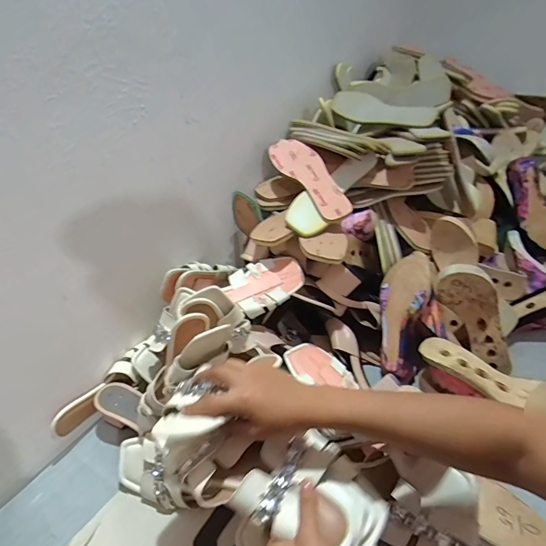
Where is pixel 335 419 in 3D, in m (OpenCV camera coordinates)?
(0.065, 0.151, 0.377)

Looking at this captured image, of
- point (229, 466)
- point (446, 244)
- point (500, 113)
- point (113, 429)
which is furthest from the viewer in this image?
point (500, 113)

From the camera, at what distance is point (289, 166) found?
0.731 meters

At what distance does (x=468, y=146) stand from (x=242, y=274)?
618 millimetres

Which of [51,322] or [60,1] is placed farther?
[51,322]

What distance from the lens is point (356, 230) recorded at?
0.732 m

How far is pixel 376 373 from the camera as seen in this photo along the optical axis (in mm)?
699

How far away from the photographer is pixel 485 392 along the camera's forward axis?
1.839 feet

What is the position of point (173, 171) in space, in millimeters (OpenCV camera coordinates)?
(-167, -170, 613)

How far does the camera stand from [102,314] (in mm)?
597

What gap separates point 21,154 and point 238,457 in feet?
1.424

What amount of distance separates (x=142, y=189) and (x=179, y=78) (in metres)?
0.188

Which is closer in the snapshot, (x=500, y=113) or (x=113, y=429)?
(x=113, y=429)

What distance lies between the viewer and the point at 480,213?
852 mm

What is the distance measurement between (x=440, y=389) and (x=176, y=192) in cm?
56.4

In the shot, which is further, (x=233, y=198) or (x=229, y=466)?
(x=233, y=198)

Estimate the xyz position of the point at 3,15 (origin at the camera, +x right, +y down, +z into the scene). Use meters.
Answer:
(-0.283, -0.270, 0.384)

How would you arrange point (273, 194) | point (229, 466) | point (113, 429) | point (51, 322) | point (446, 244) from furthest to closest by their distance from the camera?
point (273, 194)
point (446, 244)
point (113, 429)
point (51, 322)
point (229, 466)

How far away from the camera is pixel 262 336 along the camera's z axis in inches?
25.32

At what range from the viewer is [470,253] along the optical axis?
710 millimetres

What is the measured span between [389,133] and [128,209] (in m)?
0.582

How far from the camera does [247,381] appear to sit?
398 mm

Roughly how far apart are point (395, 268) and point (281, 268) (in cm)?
20.5
